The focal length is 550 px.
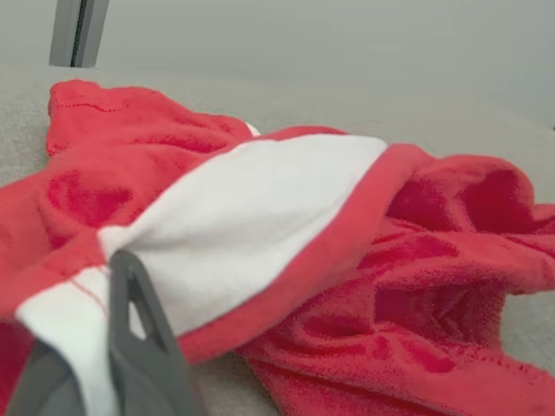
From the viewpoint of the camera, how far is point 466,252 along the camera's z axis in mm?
200

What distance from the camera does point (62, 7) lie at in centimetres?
59.9

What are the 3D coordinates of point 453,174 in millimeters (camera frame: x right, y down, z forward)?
(60, -11, 216)

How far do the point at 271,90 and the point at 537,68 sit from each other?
2.638 ft

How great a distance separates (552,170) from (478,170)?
0.356 meters

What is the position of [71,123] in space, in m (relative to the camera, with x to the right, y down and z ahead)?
(-0.094, -0.040, 0.243)

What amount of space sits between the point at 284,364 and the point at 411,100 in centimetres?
45.1

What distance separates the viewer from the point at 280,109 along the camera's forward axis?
41.9cm

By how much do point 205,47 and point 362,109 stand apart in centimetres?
31.8

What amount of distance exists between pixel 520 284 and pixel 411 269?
4.6 centimetres

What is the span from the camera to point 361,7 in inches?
32.61

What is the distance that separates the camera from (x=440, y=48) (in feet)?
3.143

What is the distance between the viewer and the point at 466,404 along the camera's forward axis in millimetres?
180

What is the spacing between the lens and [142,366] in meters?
0.073

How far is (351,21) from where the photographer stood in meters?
0.837

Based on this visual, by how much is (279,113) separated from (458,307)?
221 mm

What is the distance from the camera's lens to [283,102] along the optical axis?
0.439 m

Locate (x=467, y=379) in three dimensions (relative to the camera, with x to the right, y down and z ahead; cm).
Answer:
(5.7, 5.3, 18.5)
